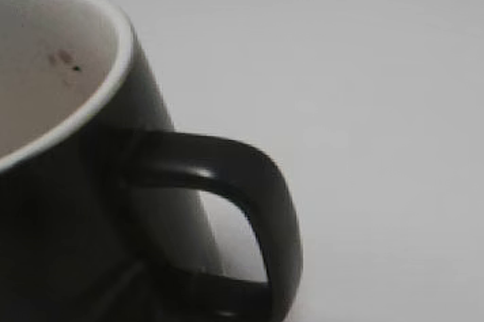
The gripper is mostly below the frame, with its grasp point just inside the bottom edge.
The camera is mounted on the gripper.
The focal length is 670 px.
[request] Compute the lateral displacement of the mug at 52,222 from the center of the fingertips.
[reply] That's 5.2 cm to the left.
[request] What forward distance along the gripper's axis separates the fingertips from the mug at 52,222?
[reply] 1.1 cm in the pointing direction.
